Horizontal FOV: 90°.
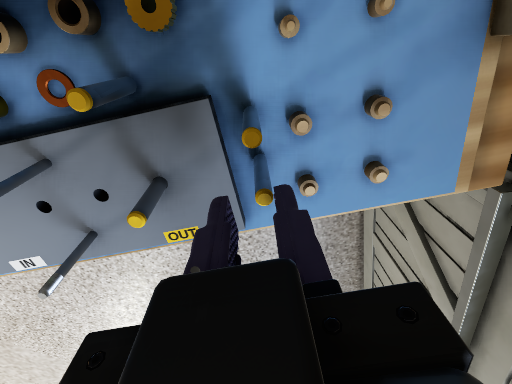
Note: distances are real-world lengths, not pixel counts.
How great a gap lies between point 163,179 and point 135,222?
0.179 feet

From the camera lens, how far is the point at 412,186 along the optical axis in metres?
0.247

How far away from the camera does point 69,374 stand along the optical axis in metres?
0.065

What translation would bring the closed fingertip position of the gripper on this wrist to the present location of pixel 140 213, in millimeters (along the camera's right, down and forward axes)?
(-76, 3, 13)

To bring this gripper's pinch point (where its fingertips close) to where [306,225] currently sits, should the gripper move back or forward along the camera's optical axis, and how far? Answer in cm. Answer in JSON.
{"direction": "back", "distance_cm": 4.6}

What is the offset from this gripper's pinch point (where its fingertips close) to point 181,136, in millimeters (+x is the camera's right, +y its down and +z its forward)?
(-57, -54, 42)

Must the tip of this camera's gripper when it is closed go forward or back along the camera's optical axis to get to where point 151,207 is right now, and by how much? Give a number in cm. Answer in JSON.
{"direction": "forward", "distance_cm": 2.6}

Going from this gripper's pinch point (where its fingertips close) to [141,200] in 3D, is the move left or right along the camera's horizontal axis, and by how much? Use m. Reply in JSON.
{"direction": "left", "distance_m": 0.081}

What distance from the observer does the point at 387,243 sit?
3.504 feet

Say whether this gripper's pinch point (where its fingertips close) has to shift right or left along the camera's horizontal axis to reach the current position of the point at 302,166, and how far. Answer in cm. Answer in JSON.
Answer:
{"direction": "right", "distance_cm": 4.3}

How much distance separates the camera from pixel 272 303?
0.045 m

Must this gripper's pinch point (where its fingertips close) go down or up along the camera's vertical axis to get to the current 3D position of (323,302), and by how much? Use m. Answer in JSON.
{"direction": "down", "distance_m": 0.018}

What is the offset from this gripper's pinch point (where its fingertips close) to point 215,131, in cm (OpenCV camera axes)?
(-3.1, -5.8, 4.1)

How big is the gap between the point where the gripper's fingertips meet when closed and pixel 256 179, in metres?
0.034

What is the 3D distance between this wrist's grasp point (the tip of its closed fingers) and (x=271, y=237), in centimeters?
119.7

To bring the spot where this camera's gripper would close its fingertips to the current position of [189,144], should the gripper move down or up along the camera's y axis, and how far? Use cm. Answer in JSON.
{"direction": "up", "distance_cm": 4.8}

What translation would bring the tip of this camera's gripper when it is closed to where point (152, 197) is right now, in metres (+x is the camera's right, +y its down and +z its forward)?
(-0.076, -0.007, 0.032)

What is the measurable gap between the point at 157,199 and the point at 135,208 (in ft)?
0.077

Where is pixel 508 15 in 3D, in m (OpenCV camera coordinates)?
(0.167, -0.117, 0.170)
